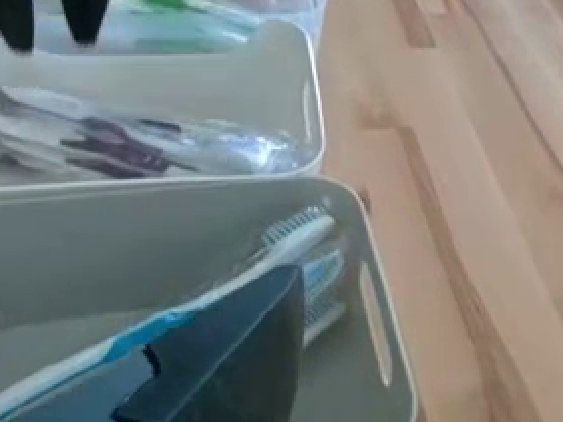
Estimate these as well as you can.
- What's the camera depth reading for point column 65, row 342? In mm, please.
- ~342 mm
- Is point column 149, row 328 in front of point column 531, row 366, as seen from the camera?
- yes
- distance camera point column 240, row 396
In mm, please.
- ~79 mm
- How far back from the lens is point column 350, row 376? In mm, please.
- ~310 mm
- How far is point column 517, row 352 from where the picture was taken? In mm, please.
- ~331 mm
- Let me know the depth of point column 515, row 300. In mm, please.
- ~352 mm
